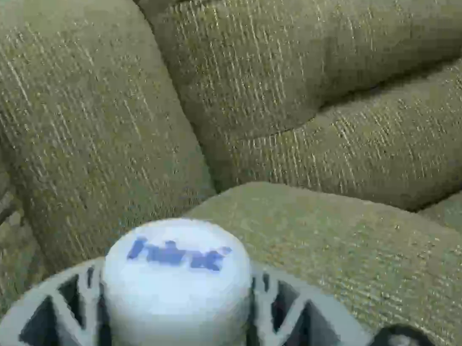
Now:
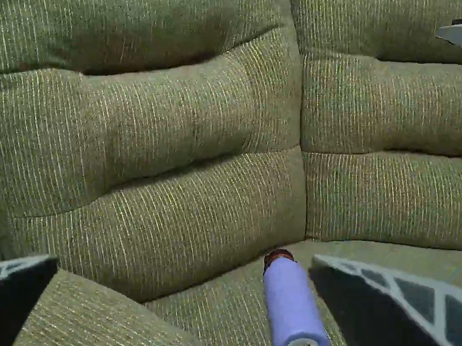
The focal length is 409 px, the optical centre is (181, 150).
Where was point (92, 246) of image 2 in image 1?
[318, 166]
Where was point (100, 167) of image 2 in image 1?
[320, 78]
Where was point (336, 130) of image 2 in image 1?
out of view
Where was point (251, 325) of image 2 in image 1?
out of view
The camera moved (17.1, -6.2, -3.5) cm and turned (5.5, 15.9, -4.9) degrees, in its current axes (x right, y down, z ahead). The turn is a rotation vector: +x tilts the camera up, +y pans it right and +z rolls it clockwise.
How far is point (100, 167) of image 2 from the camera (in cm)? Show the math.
In image 1: (320, 78)
Lens distortion: small
With the camera's turn undone = (320, 78) rotated by (-5.5, -15.9, 4.9) degrees = (204, 127)
Shift in x = 204 − 100 = 104 px
Pixels from centre = 204 − 181 = 23 px
Depth = (focal length × move right − pixels from centre × move ahead) ÷ shift = (409 × 17.1 − 23 × (-3.5)) ÷ 104 = (6993.9 − (-80.5)) ÷ 104 = 7074.4 ÷ 104 = 68.0 cm
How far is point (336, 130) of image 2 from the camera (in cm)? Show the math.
In image 1: out of view, so can't triangulate
Depth ≈ 87.9 cm
